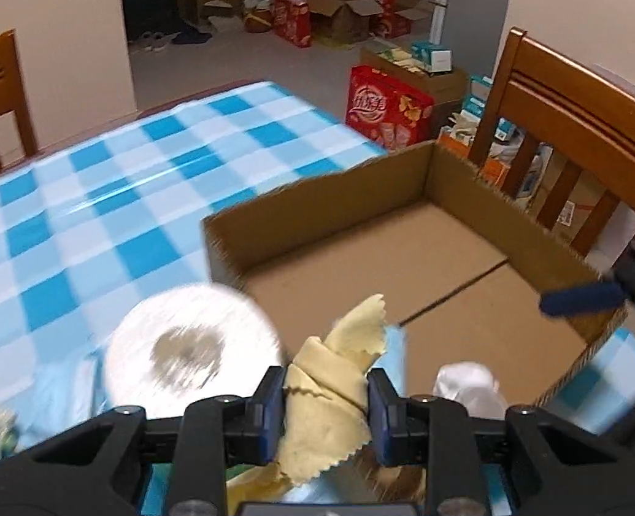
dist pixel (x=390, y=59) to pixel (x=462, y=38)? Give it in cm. roughly 42.2 centimeters
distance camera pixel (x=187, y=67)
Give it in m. I'd say 2.650 meters.
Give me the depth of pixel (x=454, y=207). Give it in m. It's roughly 0.452 meters from the lens.
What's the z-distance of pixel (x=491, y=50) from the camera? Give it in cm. 189.8 centimeters.
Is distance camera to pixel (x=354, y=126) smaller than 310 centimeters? yes
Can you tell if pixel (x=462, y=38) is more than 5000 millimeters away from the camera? no
